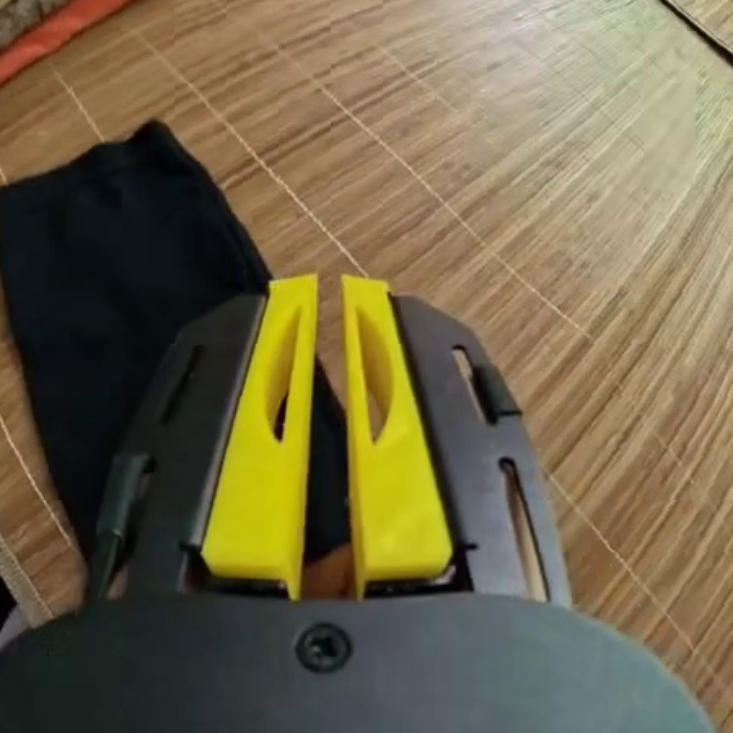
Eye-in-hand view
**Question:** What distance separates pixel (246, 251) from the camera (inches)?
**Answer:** The range from the camera to pixel (246, 251) is 10.1 in.

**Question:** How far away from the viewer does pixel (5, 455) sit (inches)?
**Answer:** The z-distance from the camera to pixel (5, 455) is 8.4 in.

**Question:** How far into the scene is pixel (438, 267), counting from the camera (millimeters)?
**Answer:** Pixel (438, 267) appears at a camera distance of 273 mm.

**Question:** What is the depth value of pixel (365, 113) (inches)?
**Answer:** From where the picture was taken, pixel (365, 113) is about 11.5 in away.

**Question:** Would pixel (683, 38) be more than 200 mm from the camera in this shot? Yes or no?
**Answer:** Yes

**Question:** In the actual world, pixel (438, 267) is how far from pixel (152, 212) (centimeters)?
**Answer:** The distance from pixel (438, 267) to pixel (152, 212) is 18.1 cm.

